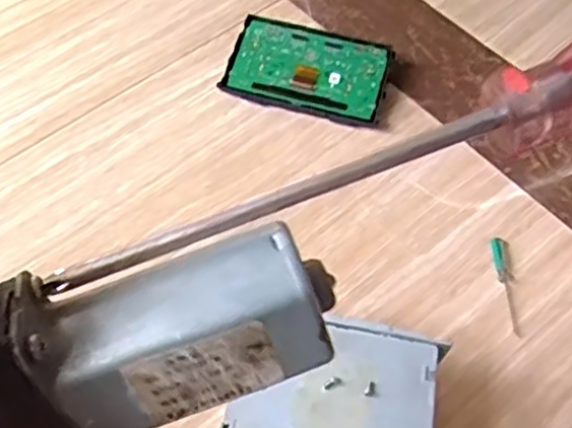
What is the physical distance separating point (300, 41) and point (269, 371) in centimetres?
73.4

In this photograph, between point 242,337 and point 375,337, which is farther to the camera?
point 375,337

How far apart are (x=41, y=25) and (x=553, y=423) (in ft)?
2.608

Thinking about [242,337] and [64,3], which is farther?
[64,3]

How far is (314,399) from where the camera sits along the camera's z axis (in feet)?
1.861

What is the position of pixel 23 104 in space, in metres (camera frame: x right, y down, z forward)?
(-0.325, -0.135, 0.828)

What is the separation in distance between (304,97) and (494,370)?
15.11 inches

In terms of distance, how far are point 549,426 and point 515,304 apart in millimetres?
128

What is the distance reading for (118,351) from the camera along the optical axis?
0.493 ft

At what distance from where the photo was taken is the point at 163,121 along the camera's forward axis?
2.701 ft

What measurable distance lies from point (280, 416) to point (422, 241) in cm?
30.3

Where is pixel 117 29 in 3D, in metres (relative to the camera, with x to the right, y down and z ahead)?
(-0.225, -0.246, 0.897)

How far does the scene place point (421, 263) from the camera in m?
0.762

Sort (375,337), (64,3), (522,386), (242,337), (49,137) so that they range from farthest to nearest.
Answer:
(64,3) → (49,137) → (522,386) → (375,337) → (242,337)

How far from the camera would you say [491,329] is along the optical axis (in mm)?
723

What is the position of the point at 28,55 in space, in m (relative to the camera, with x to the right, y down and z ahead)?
(-0.339, -0.210, 0.882)

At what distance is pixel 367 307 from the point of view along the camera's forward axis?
2.373 feet

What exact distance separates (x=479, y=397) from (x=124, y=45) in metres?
0.607

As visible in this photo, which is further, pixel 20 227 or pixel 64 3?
pixel 64 3

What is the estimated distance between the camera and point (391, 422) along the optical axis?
1.874 feet

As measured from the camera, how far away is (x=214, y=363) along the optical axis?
0.157m

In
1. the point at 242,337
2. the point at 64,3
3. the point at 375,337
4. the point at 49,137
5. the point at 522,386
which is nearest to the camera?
the point at 242,337

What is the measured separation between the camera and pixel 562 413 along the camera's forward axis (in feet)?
2.261
